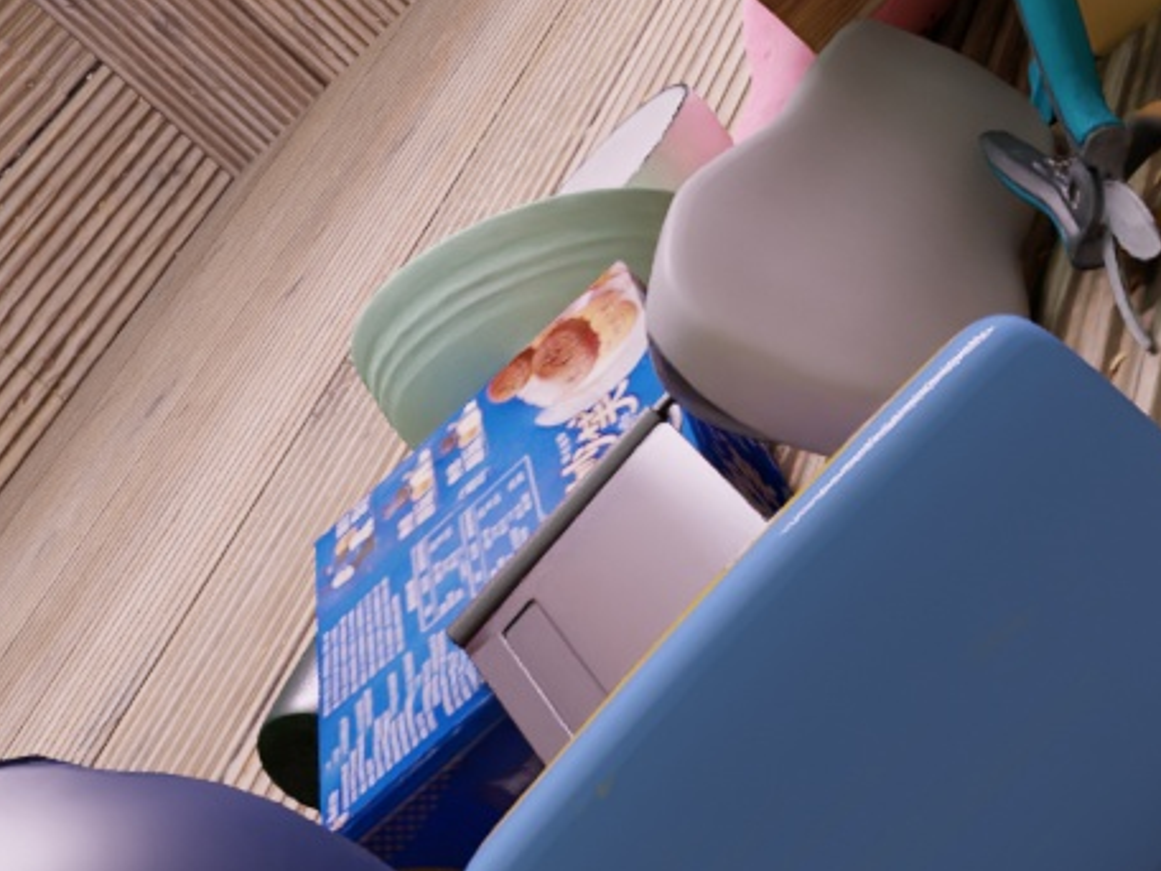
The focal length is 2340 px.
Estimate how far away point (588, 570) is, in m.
0.603
